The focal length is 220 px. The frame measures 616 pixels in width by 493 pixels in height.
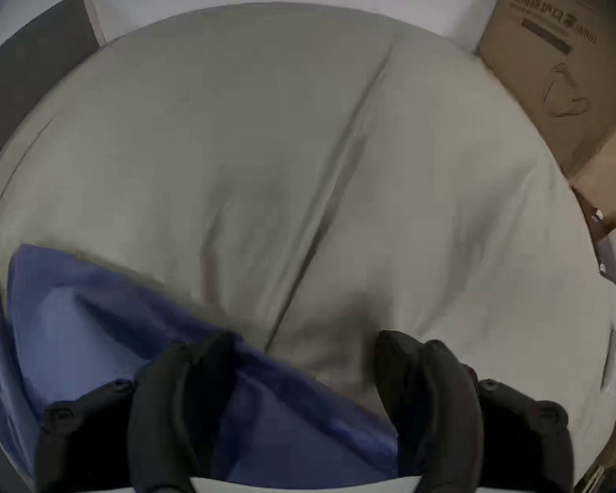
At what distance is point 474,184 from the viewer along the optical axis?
0.121 m

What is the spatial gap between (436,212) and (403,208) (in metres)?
0.021

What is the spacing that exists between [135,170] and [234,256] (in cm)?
9.3

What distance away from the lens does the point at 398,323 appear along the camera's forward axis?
0.286ft

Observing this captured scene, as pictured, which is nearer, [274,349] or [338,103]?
[274,349]

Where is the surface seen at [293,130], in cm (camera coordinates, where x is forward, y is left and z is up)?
(12.3, 0.9, 6.9)

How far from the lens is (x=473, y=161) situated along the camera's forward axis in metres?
0.130

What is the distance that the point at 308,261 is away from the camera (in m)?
0.095

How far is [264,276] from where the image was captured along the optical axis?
0.091 m

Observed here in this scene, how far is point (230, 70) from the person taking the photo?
15.1 centimetres

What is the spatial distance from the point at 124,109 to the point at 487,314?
31.0cm

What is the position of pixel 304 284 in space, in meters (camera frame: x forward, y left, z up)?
(0.091, 0.001, -0.016)

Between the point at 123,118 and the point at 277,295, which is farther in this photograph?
the point at 123,118

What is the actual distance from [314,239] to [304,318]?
3.4 centimetres

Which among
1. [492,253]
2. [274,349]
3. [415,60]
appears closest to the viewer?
[274,349]

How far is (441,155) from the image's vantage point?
12.7 centimetres

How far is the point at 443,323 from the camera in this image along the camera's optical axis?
88mm

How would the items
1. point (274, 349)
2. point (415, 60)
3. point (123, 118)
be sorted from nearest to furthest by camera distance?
point (274, 349)
point (123, 118)
point (415, 60)

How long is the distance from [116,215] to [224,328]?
0.091m

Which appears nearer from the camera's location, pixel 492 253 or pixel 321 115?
pixel 492 253

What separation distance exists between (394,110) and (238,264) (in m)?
0.153

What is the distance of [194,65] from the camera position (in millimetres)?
157

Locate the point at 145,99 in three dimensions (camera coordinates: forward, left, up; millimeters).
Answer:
(137, 145, 131)
